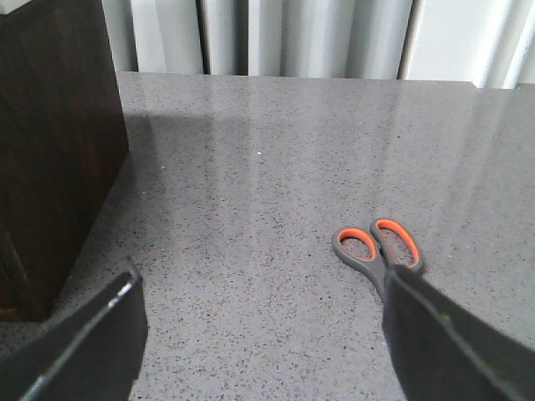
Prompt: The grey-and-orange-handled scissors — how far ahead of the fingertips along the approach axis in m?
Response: 0.226

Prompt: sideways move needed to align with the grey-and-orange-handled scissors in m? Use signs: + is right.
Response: 0.096

